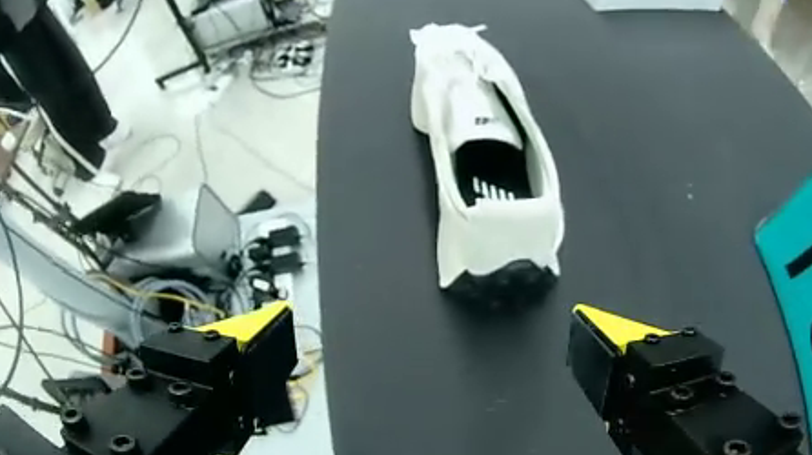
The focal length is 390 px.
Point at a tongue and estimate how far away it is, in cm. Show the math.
Position in the image: (477, 119)
Endpoints: (448, 116), (508, 115)
Size in the image = sqrt((508 - 448)^2 + (116 - 115)^2) = 60 px
True size: about 4.6 cm
Depth = focal length * true size / size in the image = 390 * 4.6 / 60 = 29.9 cm
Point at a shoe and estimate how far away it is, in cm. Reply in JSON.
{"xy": [501, 219], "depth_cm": 21.3}
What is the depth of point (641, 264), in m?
0.287
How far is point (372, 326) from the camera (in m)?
0.280
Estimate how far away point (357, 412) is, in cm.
24.1
